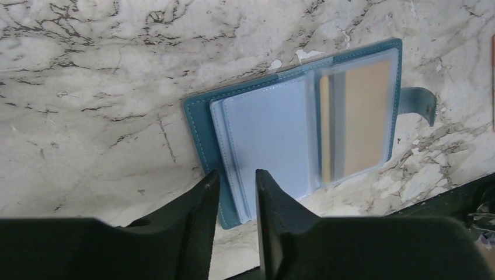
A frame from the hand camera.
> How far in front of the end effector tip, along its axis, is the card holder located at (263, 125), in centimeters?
Approx. 2.8 centimeters.
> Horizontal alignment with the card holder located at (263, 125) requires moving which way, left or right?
right
